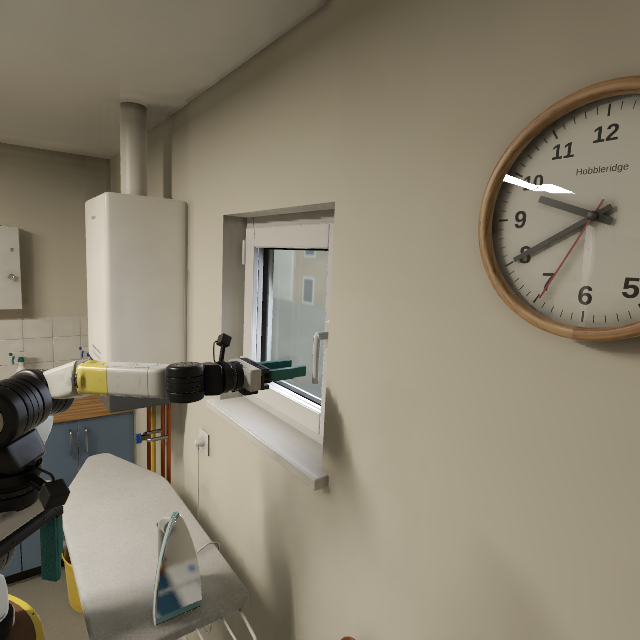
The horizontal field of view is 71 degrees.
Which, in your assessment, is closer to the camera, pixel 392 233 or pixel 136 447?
pixel 392 233

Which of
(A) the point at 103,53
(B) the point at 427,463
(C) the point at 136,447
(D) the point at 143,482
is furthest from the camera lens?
(C) the point at 136,447

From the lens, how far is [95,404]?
99.84 inches

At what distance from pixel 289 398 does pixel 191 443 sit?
725 mm

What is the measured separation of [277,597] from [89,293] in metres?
1.370

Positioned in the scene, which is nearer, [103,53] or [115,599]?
[115,599]

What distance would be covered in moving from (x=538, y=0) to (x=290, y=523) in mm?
1207

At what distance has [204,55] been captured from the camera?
1264mm

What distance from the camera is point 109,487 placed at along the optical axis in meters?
1.702

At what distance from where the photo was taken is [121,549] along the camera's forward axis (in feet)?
4.442

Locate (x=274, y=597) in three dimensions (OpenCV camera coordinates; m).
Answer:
(-0.132, 0.804, 1.289)

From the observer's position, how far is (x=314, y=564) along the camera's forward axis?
1.111 metres

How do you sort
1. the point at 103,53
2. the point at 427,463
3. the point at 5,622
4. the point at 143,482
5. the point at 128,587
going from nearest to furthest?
1. the point at 427,463
2. the point at 5,622
3. the point at 128,587
4. the point at 103,53
5. the point at 143,482

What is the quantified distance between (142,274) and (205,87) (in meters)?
0.689

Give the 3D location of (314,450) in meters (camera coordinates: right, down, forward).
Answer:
(-0.015, 0.346, 1.178)

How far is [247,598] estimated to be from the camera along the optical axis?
1193 millimetres

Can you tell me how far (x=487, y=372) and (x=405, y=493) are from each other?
30.8 centimetres

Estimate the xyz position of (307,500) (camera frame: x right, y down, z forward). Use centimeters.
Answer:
(-3.2, 45.6, 112.5)

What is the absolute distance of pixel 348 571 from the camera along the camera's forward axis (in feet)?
3.281

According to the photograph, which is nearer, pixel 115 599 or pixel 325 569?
pixel 325 569

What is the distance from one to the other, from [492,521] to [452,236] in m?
0.458

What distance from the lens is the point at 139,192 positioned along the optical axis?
175.0cm

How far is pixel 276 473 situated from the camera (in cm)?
124.8
